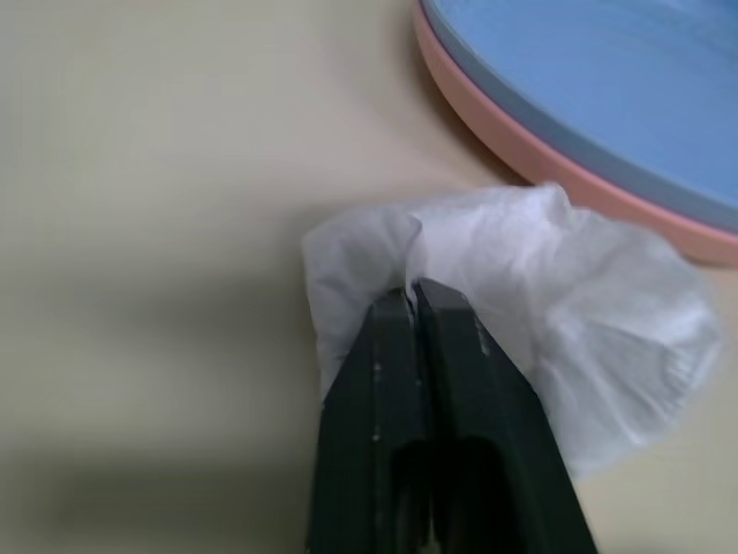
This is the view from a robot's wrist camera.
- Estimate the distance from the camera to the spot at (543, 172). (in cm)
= 11.7
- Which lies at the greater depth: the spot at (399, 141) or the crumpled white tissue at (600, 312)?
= spot at (399, 141)
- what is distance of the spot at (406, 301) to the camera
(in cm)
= 7.8
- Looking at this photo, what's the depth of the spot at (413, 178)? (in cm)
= 13.3
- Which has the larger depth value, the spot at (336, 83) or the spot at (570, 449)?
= spot at (336, 83)
